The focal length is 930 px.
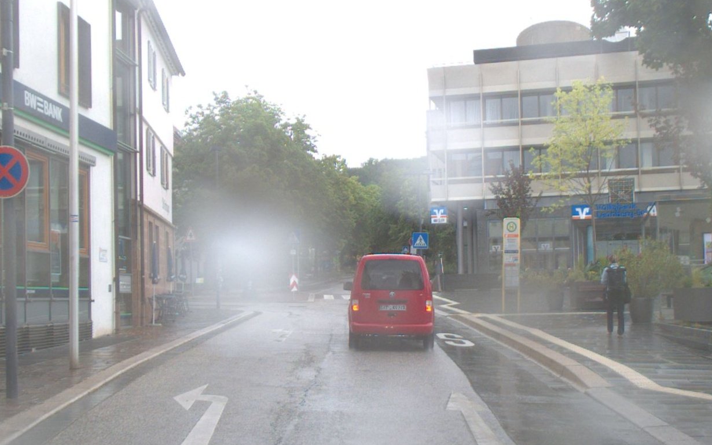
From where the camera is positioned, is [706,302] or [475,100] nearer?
[706,302]

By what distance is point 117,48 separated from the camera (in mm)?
22258

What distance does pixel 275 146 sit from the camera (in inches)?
2385

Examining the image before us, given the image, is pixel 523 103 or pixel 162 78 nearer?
pixel 162 78

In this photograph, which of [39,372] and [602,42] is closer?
[602,42]

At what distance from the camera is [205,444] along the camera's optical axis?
8147 millimetres

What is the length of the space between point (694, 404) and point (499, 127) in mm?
53113

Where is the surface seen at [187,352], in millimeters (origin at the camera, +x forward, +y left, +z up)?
(17850, 3230, -2364)

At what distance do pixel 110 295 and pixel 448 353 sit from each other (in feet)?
27.7

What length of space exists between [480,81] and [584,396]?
173ft

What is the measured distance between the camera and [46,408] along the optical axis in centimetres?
1011

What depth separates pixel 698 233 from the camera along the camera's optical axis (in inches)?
1019

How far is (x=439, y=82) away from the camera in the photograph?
63853 mm

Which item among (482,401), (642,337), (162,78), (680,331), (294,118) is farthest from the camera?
(294,118)

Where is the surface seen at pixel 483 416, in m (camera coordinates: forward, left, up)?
(10.00, -1.37, -2.00)

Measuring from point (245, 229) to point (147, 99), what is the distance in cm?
2190

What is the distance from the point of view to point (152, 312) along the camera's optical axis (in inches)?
1083

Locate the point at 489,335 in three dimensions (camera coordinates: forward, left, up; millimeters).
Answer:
(22540, -3231, -2618)

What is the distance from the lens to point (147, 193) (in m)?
27.6

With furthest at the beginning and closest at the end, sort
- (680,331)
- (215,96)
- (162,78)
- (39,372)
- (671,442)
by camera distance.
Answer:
(215,96), (162,78), (680,331), (39,372), (671,442)

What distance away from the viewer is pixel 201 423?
916cm

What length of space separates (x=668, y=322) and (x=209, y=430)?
14.2 meters

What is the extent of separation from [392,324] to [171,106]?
18.4m
